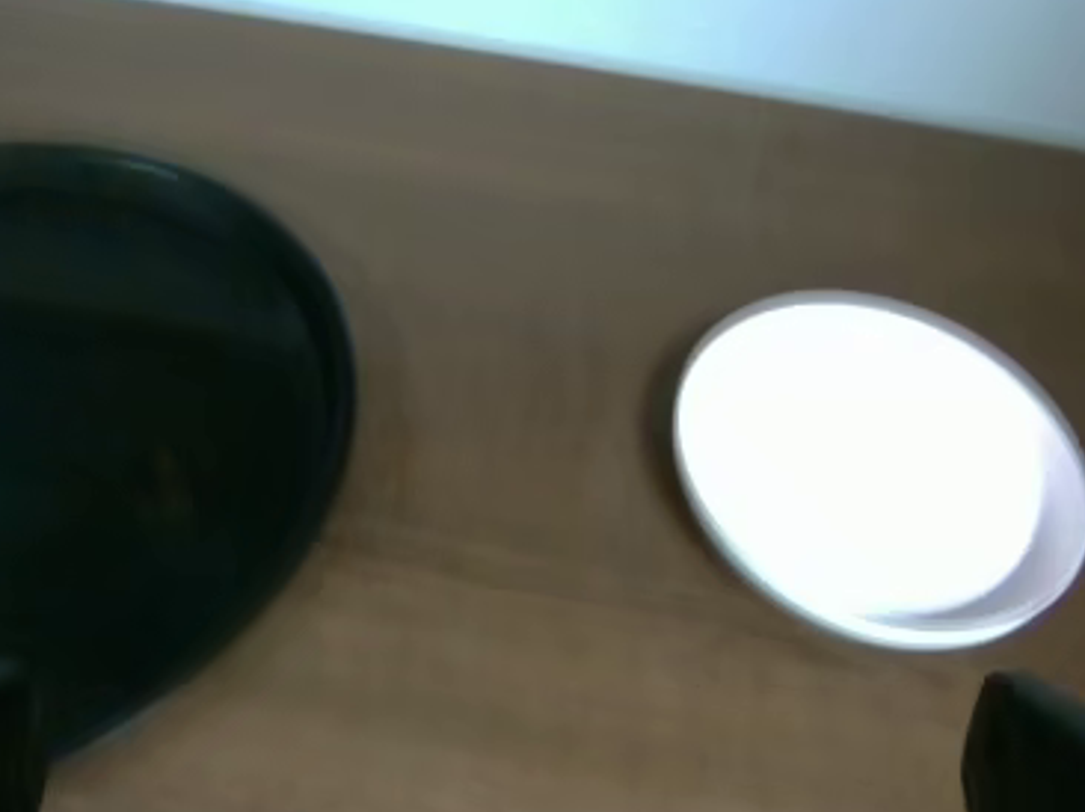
What would you say the width of the round white shallow plate is?
A. 91.8 centimeters B. 42.0 centimeters C. 19.2 centimeters
=> C. 19.2 centimeters
